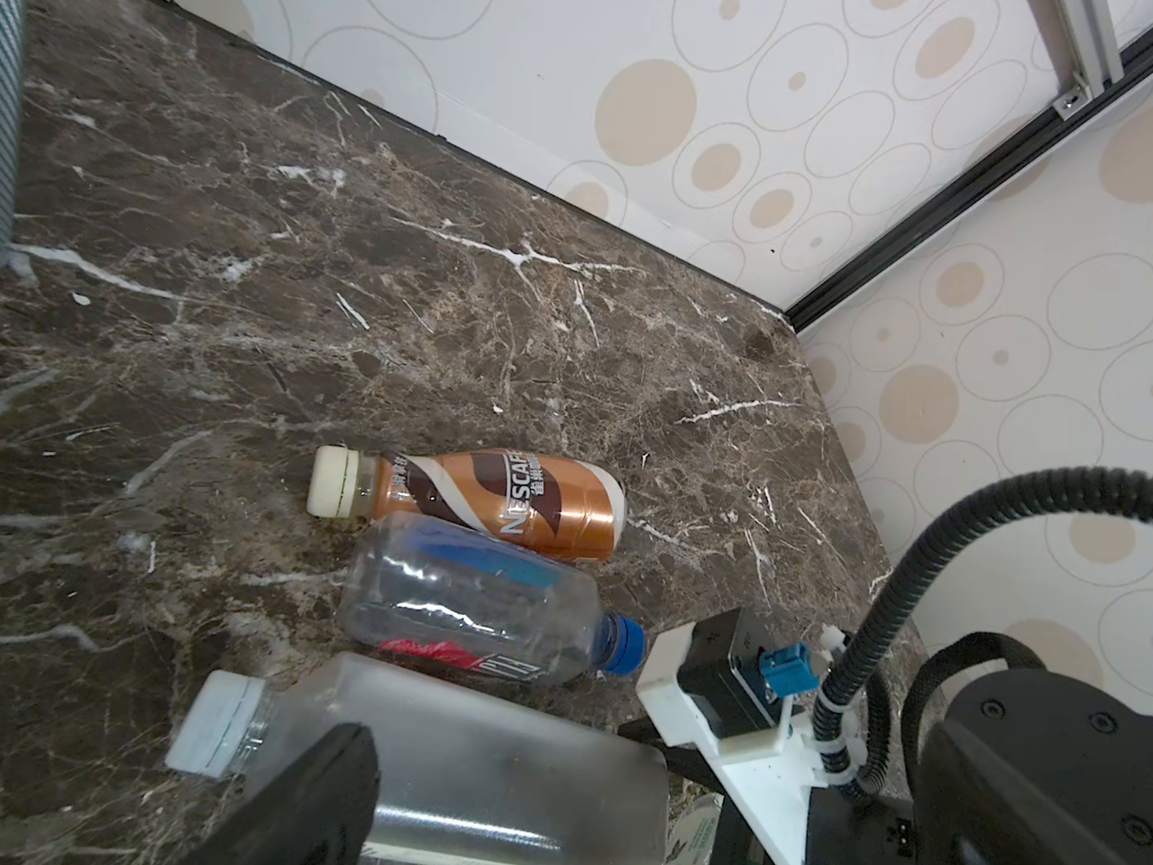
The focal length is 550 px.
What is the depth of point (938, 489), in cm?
73.8
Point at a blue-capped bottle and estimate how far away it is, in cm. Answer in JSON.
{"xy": [456, 599], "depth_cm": 24.7}
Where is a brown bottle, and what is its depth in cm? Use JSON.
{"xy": [549, 503], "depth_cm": 30.2}
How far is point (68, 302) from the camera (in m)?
0.244
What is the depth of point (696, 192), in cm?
64.4
